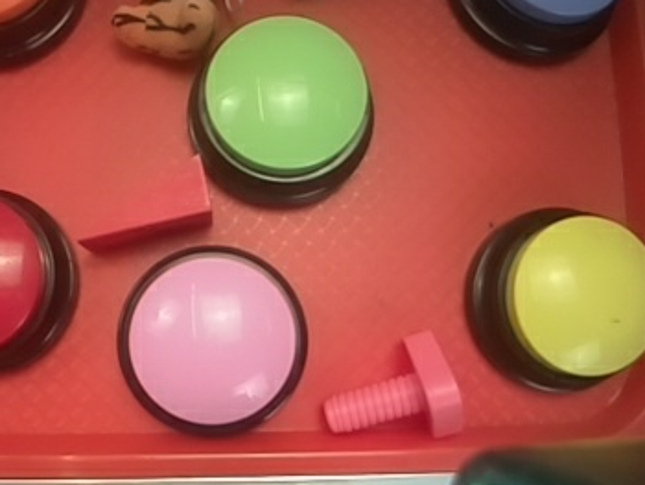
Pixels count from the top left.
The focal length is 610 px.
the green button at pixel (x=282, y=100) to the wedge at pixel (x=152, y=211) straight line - 73 millimeters.
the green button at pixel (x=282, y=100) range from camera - 269 millimeters.
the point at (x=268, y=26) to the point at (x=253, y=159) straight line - 60 millimeters.
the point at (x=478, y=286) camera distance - 296 millimeters.
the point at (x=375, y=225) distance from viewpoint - 304 millimeters.
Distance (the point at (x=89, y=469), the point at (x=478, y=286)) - 198 millimeters.
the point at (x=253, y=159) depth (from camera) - 265 millimeters.
